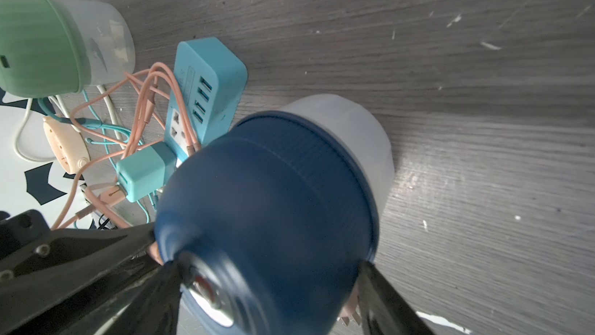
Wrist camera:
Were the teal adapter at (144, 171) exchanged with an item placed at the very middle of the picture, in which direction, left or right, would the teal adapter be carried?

Right

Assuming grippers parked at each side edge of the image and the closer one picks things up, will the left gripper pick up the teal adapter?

Yes

